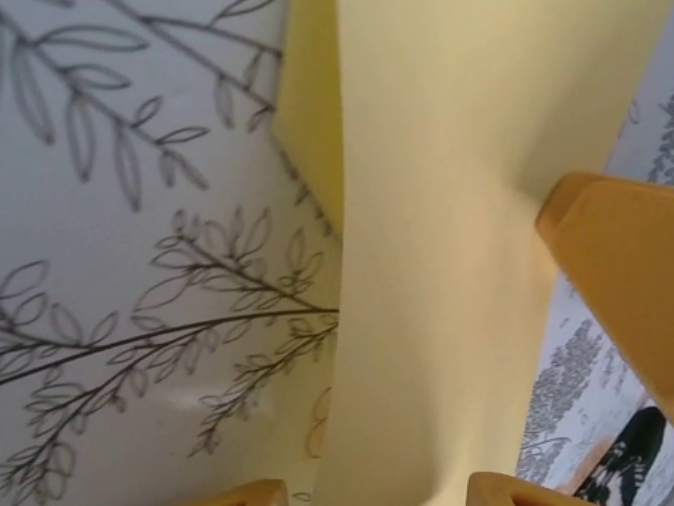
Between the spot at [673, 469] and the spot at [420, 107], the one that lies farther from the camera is the spot at [673, 469].
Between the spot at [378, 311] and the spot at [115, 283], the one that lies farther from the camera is the spot at [378, 311].
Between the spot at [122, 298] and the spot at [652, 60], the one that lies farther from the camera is the spot at [652, 60].
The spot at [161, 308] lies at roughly 2.8 inches from the camera.
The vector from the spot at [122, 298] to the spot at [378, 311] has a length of 1.8 inches.
